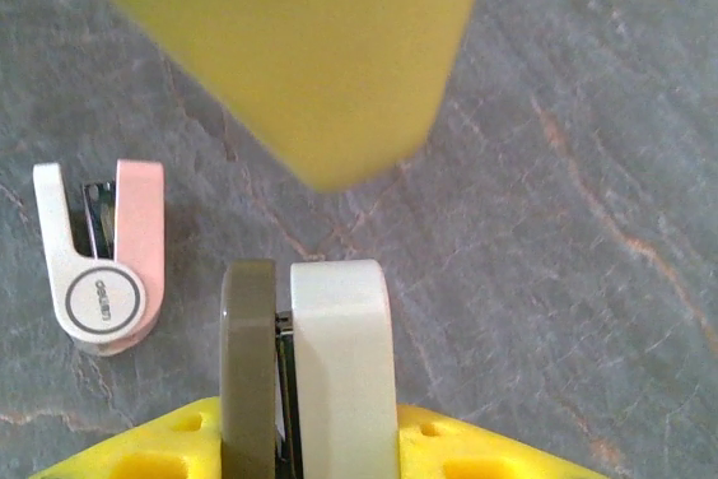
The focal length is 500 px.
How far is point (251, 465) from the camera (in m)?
0.074
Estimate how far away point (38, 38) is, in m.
0.203
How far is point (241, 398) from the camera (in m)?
0.074
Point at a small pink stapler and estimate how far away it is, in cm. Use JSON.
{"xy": [107, 294], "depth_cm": 15.1}
